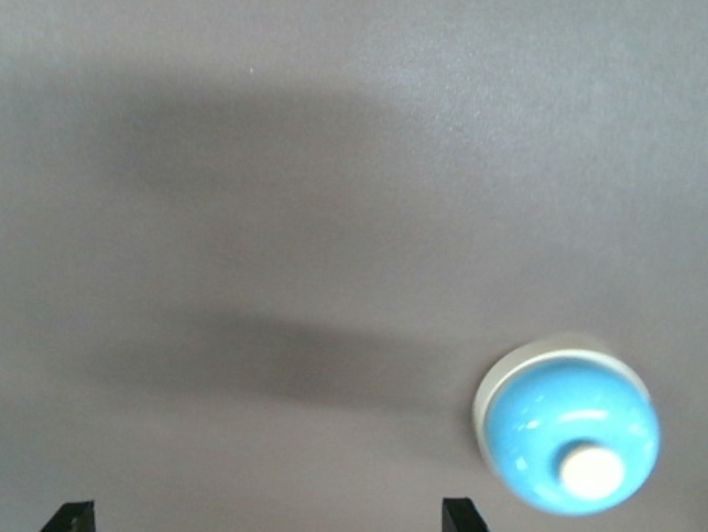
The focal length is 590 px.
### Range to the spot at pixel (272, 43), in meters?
0.204 meters

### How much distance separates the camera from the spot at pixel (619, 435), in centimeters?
19.7 centimeters

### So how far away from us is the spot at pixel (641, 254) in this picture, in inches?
8.5 inches

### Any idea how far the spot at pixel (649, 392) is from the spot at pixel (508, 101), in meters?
0.122 meters

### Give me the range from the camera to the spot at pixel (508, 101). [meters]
0.206 meters

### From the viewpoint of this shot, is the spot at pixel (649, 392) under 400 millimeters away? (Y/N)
Y

